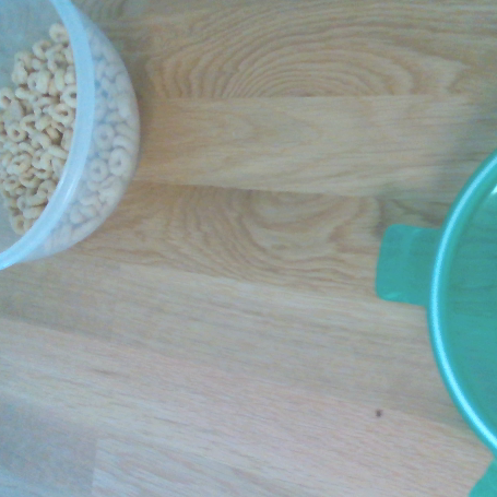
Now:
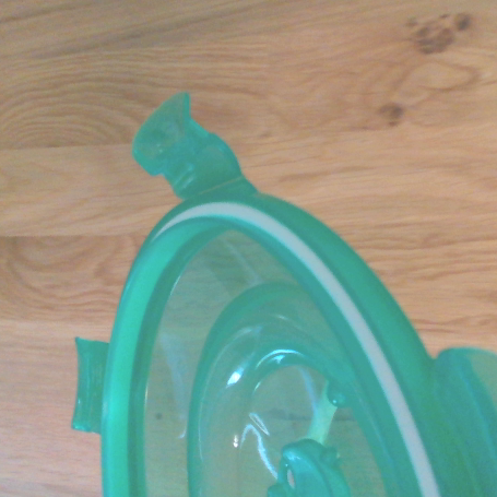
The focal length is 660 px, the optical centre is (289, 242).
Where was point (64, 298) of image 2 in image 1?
[291, 262]
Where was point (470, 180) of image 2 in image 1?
out of view
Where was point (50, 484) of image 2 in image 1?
[241, 468]
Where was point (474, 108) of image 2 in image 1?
out of view
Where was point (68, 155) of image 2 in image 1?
[321, 105]
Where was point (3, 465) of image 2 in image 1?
[195, 437]
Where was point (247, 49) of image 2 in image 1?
out of view
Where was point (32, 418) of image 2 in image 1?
[234, 390]
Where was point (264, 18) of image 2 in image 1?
out of view
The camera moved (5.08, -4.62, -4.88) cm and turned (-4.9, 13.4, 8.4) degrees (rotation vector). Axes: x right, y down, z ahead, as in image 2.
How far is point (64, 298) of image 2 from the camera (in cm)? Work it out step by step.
Same point in image 1: (291, 262)
Lens distortion: small
Corrected for the turn = (291, 262) rotated by (4.9, -13.4, -8.4) degrees = (133, 216)
Disparity in y = 216 − 298 = -82 px
Pixels from centre = 216 − 242 = -26 px
Depth = (focal length × move down − pixels from centre × move ahead) / disparity = (660 × (-4.62) − (-26) × (-4.88)) / (-82) = (-3049.2 − 126.88) / (-82) = -3176.08 / (-82) = 38.7 cm
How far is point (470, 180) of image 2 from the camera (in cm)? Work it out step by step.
Same point in image 1: out of view, so can't triangulate
Depth ≈ 31.7 cm
